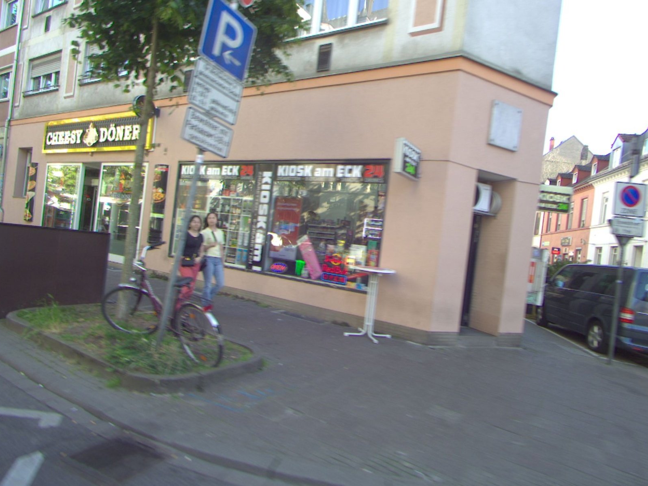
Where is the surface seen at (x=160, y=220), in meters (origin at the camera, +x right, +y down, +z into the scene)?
(-4.10, -0.55, 10.36)

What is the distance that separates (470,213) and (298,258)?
11.1 feet

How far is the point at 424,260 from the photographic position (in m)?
6.44

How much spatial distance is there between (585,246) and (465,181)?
2945 centimetres

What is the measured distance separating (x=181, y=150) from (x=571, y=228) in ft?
112

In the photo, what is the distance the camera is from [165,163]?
34.4ft

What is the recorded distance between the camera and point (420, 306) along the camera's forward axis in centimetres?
642

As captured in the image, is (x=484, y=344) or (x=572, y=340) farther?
(x=572, y=340)

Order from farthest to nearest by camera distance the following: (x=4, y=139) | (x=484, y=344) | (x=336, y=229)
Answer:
(x=4, y=139)
(x=336, y=229)
(x=484, y=344)

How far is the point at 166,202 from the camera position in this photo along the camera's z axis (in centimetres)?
1031

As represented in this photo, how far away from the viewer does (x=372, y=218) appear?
12.3 metres

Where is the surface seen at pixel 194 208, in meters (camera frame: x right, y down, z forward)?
(-3.08, -0.79, 9.76)

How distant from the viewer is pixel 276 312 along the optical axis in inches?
304

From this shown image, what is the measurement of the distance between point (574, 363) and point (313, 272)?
4.86m

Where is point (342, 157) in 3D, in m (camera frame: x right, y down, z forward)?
(0.35, -1.53, 7.47)

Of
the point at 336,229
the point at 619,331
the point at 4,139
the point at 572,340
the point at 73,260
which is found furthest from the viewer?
the point at 4,139

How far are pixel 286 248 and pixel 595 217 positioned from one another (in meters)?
29.4

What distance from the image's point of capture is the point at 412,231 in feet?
21.6

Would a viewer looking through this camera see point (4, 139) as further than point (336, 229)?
Yes

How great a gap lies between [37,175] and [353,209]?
11.0 metres

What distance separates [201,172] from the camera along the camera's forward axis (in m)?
9.71

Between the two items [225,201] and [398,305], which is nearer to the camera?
[398,305]

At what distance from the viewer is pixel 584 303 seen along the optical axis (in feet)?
29.5
